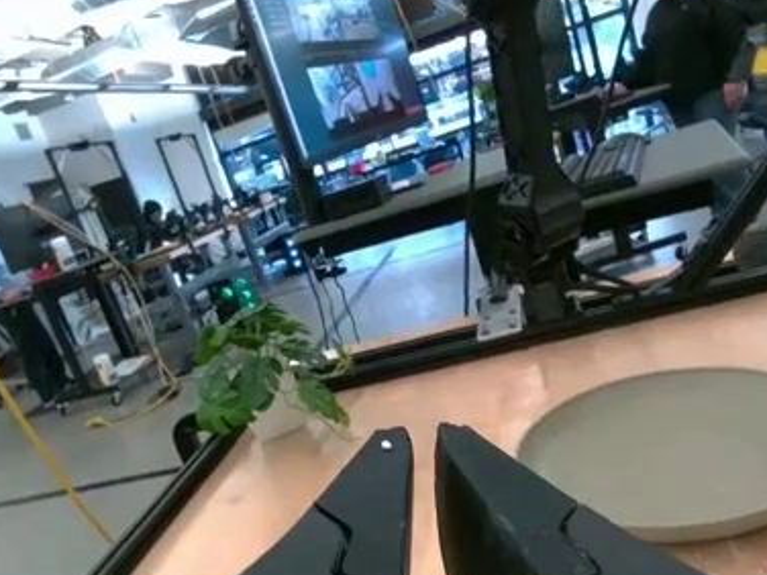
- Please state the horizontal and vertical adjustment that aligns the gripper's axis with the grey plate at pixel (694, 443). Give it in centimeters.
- Move the gripper 21.4 cm right and 16.5 cm down.
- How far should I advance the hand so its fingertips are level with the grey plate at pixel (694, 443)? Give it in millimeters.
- I'd say 286 mm.
